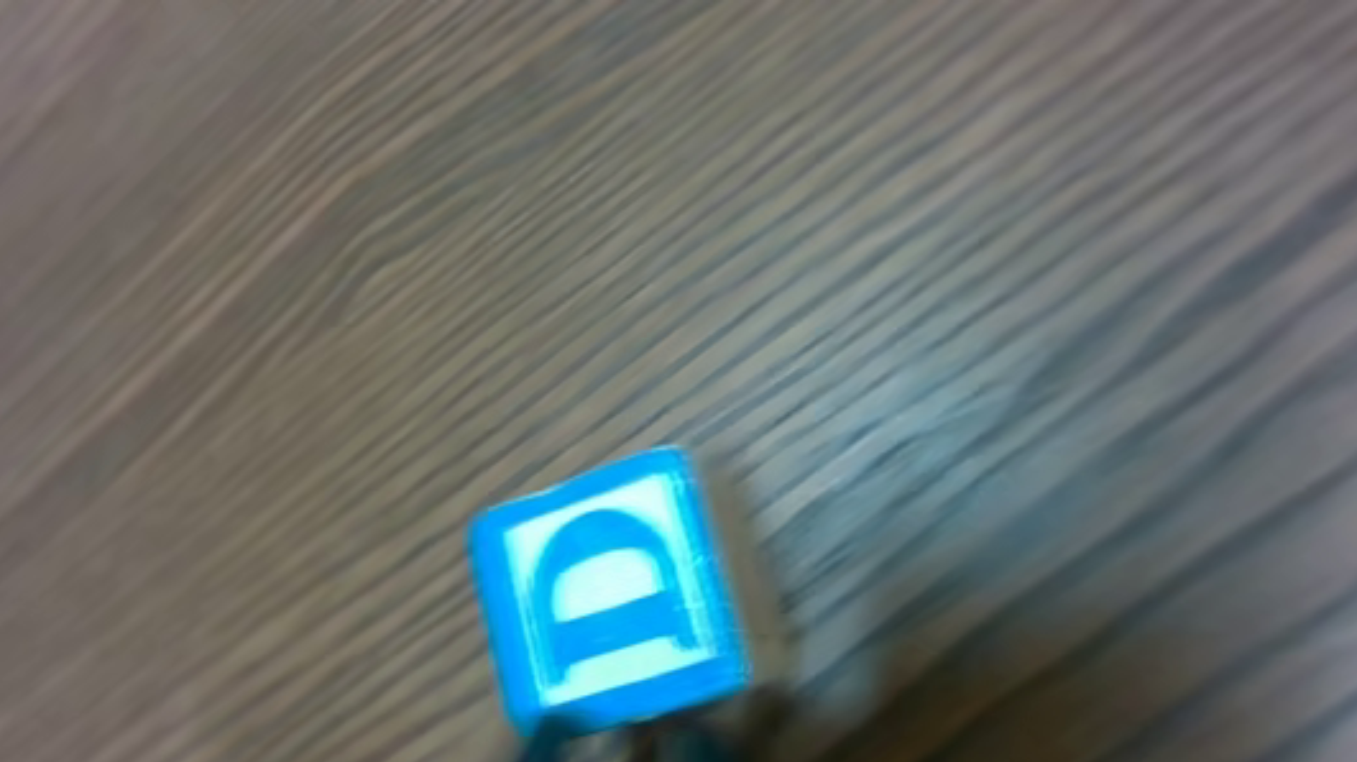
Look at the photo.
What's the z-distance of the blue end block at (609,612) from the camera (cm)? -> 10.0 centimetres
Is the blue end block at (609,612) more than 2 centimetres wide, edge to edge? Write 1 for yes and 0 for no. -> 1
